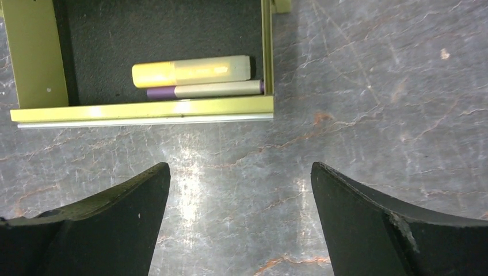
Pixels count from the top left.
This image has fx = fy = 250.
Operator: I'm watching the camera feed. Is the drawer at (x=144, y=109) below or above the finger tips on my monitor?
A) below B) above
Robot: B
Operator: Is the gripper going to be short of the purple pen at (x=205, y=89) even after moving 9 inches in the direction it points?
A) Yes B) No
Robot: B
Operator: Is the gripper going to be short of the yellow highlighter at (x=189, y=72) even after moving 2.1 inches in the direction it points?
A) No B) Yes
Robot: B
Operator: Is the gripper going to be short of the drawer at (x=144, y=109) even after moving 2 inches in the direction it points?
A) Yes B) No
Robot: A
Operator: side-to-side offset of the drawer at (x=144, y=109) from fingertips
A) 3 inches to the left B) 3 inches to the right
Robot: A
